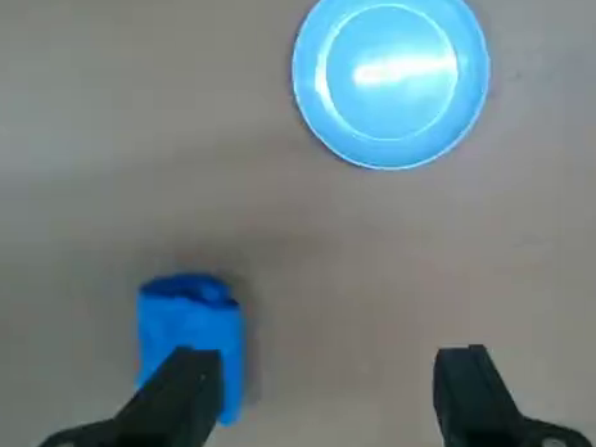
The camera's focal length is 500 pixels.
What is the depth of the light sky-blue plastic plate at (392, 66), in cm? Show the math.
True size ≈ 20.0 cm
Edge pixels: (292, 69), (488, 69)
Size in the image = 488 - 292 = 196 px
Depth = focal length × true size / size in the image = 500 × 20.0 / 196 = 51.0 cm
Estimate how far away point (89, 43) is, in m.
0.50
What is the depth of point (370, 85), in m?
0.52
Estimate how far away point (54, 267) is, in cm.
54.8
